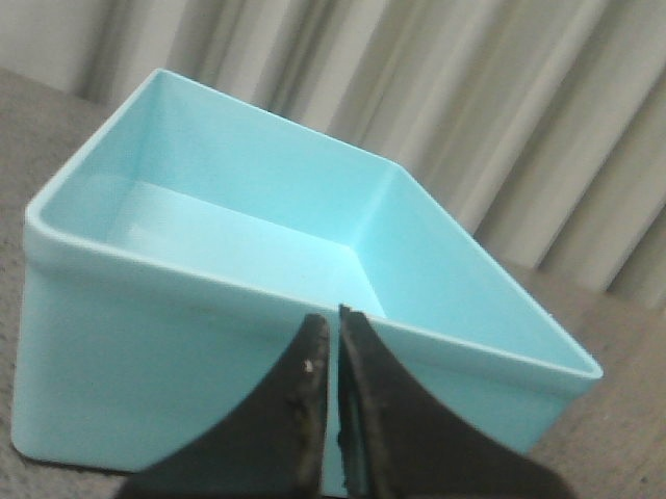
proximity winner pixel (63,474) vs pixel (563,276) ... pixel (63,474)
pixel (120,229)-pixel (46,481) closer to camera ... pixel (46,481)
farther from lens, pixel (254,70) or pixel (123,300) ... pixel (254,70)
camera depth of pixel (21,371) (inches) ... 7.0
